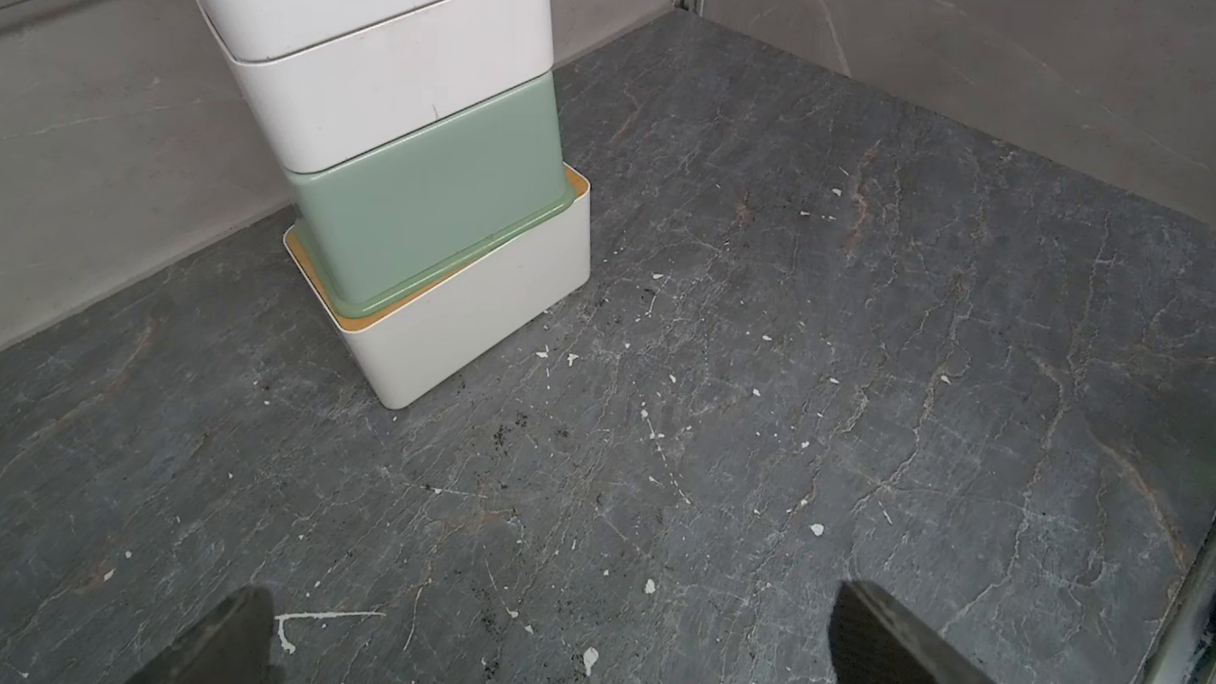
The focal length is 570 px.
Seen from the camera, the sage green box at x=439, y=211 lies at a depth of 370 mm.
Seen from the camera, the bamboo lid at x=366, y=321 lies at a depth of 374 mm.
